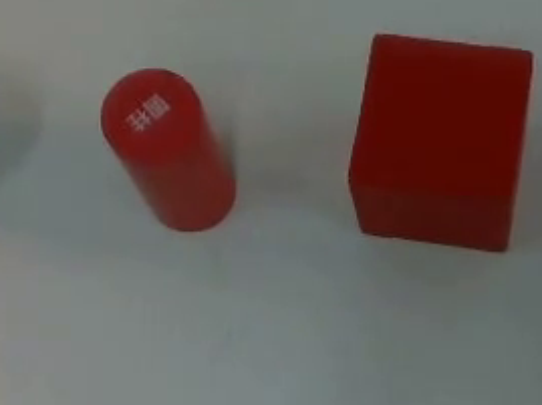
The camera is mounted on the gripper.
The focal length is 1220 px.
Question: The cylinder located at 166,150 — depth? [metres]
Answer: The cylinder located at 166,150 sits about 0.353 metres away.

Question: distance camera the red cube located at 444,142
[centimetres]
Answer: I'd say 34.9 centimetres.

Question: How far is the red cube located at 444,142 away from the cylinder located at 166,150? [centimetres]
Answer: Somewhere around 7.9 centimetres.

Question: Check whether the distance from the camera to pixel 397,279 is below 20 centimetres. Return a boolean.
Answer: False

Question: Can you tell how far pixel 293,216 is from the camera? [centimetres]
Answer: Around 40.3 centimetres.

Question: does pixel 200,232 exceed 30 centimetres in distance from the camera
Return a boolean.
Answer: True

